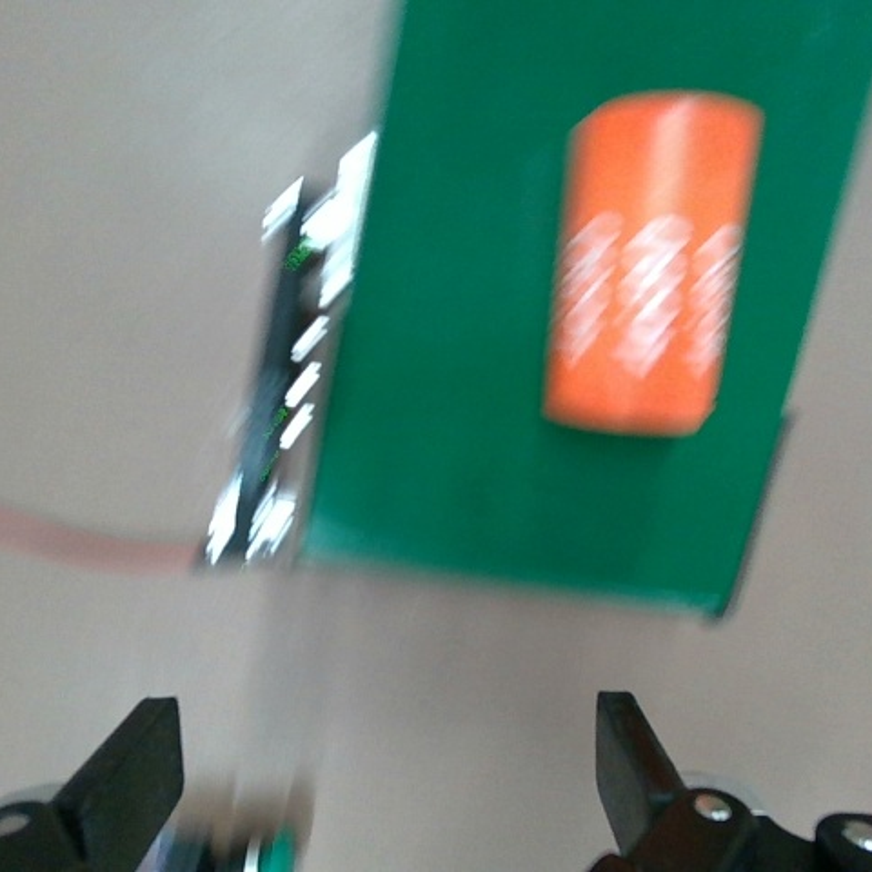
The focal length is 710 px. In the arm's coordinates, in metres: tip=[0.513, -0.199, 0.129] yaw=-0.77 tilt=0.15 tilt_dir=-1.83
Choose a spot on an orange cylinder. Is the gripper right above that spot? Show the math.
Orange cylinder: at (660, 162)
Going straight down, the gripper lands at: (389, 518)
Offset right in the image ≈ 0.078 m
Offset up in the image ≈ 0.128 m
Image right, in the arm's axes = (cos(yaw), sin(yaw)) = (cos(-0.77), sin(-0.77)) = (0.718, -0.696)
Image up, in the arm's axes = (-sin(yaw), cos(yaw)) = (0.696, 0.718)
Move = offset right · image right + offset up · image up = 0.078 · (0.718, -0.696) + 0.128 · (0.696, 0.718) = (0.145, 0.038) m
New position = tip + move = (0.513, -0.199) + (0.145, 0.038) = (0.658, -0.161) m
Length of the move = √(0.145² + 0.038²) = 0.150 m
Lined up (within 0.02 m)? 0.150 ≥ 0.02, so no
